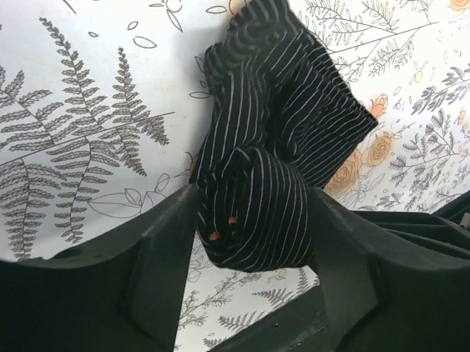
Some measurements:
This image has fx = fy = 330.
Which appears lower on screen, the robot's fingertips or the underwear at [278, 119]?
the robot's fingertips
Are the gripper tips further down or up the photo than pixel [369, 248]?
up
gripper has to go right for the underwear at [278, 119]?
yes
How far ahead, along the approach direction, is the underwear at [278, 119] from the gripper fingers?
4.7 centimetres
